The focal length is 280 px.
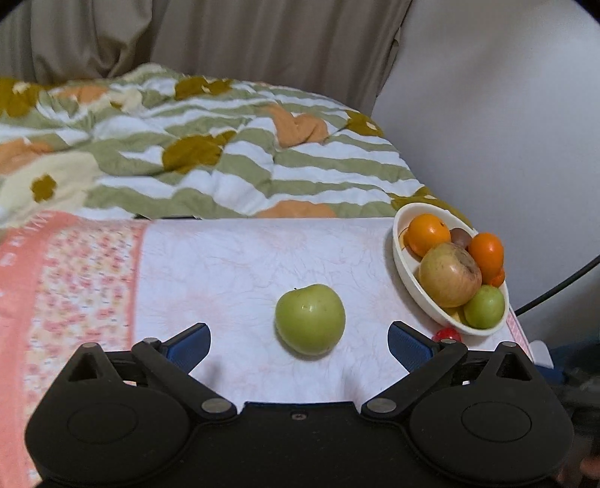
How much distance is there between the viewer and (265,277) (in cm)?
26.0

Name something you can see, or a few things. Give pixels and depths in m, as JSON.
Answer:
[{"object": "loose green apple", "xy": [309, 319], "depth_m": 0.198}, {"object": "striped floral quilt", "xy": [194, 150], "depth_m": 0.594}, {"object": "bowl", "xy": [403, 270], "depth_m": 0.278}]

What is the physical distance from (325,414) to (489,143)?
981 mm

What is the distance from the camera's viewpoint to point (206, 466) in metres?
0.042

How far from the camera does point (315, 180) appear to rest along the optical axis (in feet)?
2.309

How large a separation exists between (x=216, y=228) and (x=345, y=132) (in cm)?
79.4

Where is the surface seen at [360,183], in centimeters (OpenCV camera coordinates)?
(16.3, -21.1, 72.4)

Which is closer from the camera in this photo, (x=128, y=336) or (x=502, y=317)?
(x=128, y=336)

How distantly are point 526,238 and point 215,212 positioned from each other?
0.842 meters

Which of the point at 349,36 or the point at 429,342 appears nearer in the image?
the point at 429,342

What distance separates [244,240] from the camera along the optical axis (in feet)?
0.913

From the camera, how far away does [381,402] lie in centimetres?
6.3

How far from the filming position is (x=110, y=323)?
18.7 centimetres

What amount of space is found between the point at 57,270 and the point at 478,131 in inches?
42.76

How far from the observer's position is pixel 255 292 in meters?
0.247

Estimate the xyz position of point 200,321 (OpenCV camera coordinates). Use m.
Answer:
(-0.081, 0.049, 0.216)

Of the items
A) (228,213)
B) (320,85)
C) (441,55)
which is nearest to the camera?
(228,213)

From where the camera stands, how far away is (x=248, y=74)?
108.4cm
